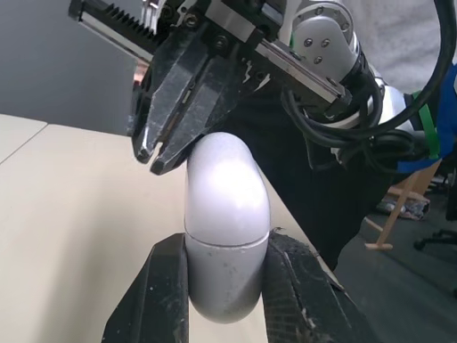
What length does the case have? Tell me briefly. I'd say 1.9 inches.
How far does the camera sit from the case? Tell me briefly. About 3.0 inches from the camera.
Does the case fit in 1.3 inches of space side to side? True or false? True
